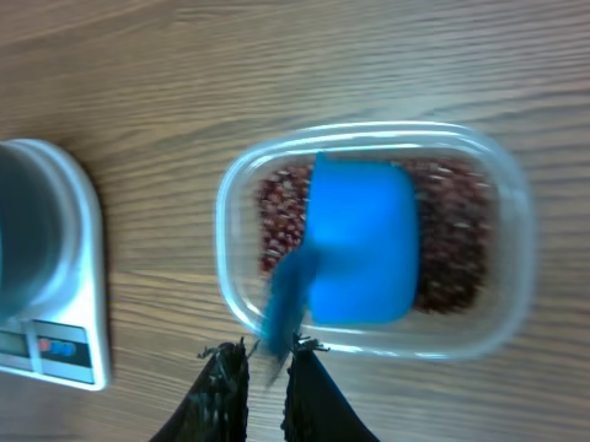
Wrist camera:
Ranking the spot at pixel column 172, row 90 and the spot at pixel column 589, row 305 by depth, the farther comes out as the spot at pixel column 172, row 90.
Along the camera's viewing axis, the spot at pixel column 205, row 179 is 12.2 inches out.
Looking at the spot at pixel column 510, row 279 and the spot at pixel column 89, row 344, the one further back is the spot at pixel column 89, row 344.
The distance from the camera to the spot at pixel column 477, row 80 is 9.9 inches.
The spot at pixel column 408, row 328 appears at a camera distance of 8.8 inches.
The Euclidean distance from the spot at pixel column 205, row 179 to the spot at pixel column 589, row 305 measures 10.4 inches.
